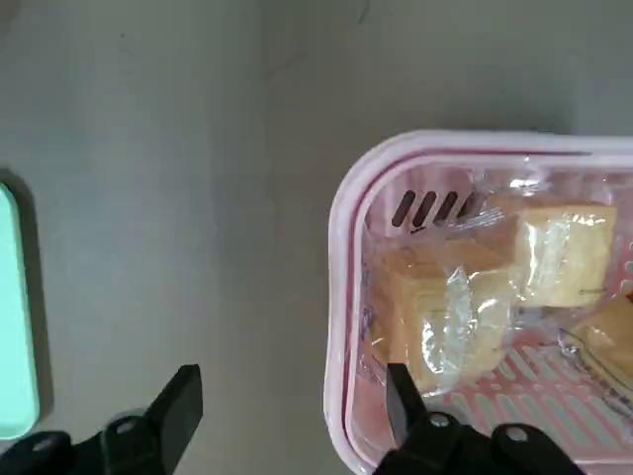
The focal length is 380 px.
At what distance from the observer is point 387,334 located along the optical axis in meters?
0.225

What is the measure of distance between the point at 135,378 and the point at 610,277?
1.374ft

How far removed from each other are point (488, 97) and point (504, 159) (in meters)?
0.157

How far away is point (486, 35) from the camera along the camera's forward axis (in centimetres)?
29.4

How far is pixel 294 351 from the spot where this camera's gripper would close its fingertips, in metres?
0.211

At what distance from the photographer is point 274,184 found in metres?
0.324

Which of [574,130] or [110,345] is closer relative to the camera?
[574,130]

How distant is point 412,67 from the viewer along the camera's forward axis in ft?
0.986

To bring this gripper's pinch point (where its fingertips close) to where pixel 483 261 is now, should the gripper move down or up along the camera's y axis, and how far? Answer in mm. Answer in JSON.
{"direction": "up", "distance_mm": 42}

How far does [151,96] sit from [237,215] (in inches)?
4.65

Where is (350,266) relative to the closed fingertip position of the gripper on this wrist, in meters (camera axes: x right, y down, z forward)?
(0.024, -0.042, 0.027)

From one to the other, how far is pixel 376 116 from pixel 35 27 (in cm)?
27.8

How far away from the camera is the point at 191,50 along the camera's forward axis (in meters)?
0.302

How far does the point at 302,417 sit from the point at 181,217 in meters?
0.224

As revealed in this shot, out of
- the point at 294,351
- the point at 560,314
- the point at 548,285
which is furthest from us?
the point at 294,351

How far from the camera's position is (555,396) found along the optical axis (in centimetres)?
27.3

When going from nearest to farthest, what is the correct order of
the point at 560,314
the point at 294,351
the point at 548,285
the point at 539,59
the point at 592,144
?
the point at 592,144 < the point at 548,285 < the point at 560,314 < the point at 539,59 < the point at 294,351

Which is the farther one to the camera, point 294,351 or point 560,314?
point 294,351

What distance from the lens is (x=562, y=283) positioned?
243mm

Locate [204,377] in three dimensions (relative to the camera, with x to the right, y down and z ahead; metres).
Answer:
(-0.110, 0.133, 0.368)

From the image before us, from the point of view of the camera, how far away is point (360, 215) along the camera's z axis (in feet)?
0.578

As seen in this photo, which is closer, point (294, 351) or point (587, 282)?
point (587, 282)

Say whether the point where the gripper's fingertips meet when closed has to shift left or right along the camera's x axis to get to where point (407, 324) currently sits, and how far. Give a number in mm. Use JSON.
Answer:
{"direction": "right", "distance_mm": 57}

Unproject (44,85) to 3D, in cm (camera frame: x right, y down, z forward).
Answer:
(-22.3, -12.5, 31.0)

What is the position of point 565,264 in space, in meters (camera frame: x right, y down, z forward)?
(0.155, 0.016, 0.238)

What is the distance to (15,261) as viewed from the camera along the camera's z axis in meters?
0.341

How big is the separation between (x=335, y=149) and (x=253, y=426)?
10.96 inches
